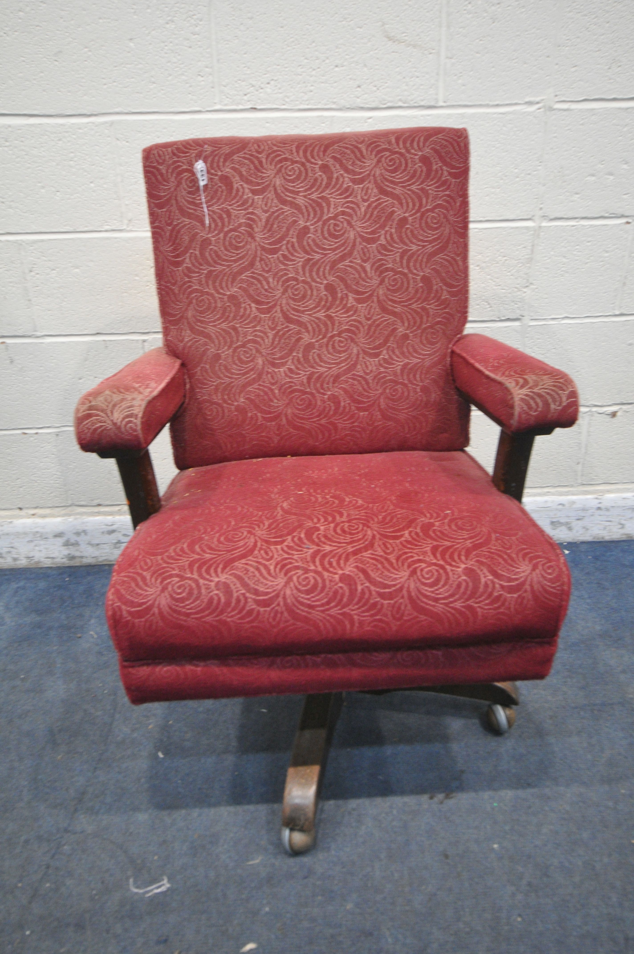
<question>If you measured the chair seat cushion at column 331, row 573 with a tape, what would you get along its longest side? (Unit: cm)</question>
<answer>Somewhere around 51.7 cm.</answer>
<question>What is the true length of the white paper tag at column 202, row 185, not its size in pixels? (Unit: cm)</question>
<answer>Estimated 10.2 cm.</answer>
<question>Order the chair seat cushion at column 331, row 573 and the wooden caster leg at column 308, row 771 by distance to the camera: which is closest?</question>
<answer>the chair seat cushion</answer>
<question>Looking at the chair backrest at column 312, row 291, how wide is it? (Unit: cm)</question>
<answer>I'd put it at 48.5 cm.</answer>
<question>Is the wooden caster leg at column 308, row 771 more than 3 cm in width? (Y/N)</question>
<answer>Y</answer>
